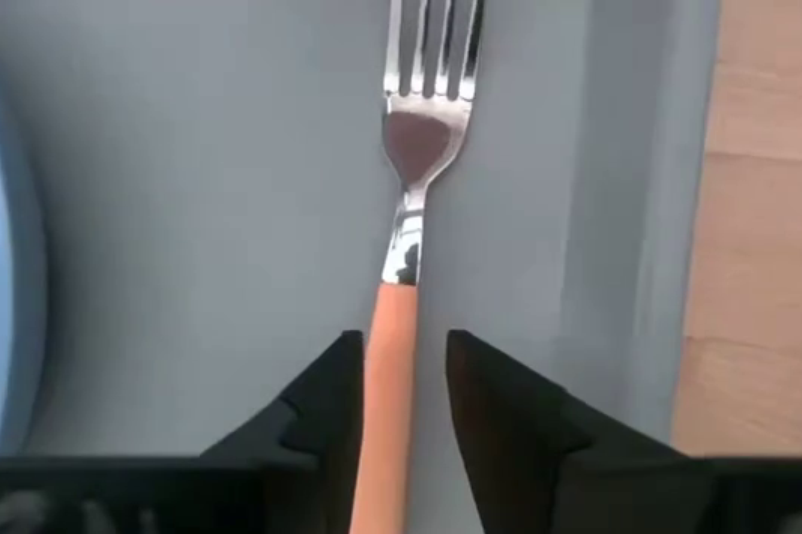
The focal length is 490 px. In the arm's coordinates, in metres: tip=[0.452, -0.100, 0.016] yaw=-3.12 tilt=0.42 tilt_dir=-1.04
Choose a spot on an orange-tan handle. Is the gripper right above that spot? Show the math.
Orange-tan handle: at (389, 351)
Where the gripper would land: (420, 344)
Offset right in the picture ≈ -0.007 m
Offset up in the picture ≈ -0.002 m
Picture right, in the arm's axes = (cos(yaw), sin(yaw)) = (cos(-3.12), sin(-3.12)) = (-1.000, -0.022)
Picture up, in the arm's axes = (-sin(yaw), cos(yaw)) = (0.022, -1.000)
Move = offset right * picture right + offset up * picture up = -0.007 * (-1.000, -0.022) + (-0.002) * (0.022, -1.000) = (0.007, 0.002) m
Goal = tip + move = (0.452, -0.100) + (0.007, 0.002) = (0.459, -0.098) m
Length of the move = sqrt(0.007^2 + 0.002^2) = 0.007 m
Lined up (within 0.02 m)? 0.007 < 0.02, so yes
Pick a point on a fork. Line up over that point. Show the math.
Fork: at (425, 114)
Where the gripper would land: (420, 344)
Offset right in the picture ≈ 0.001 m
Offset up in the picture ≈ 0.060 m
Picture right, in the arm's axes = (cos(yaw), sin(yaw)) = (cos(-3.12), sin(-3.12)) = (-1.000, -0.022)
Picture up, in the arm's axes = (-sin(yaw), cos(yaw)) = (0.022, -1.000)
Move = offset right * picture right + offset up * picture up = 0.001 * (-1.000, -0.022) + 0.060 * (0.022, -1.000) = (0.000, -0.060) m
Goal = tip + move = (0.452, -0.100) + (0.000, -0.060) = (0.452, -0.160) m
Length of the move = sqrt(0.000^2 + (-0.060)^2) = 0.060 m
Lined up before the move (within 0.02 m)? 0.060 >= 0.02, so no
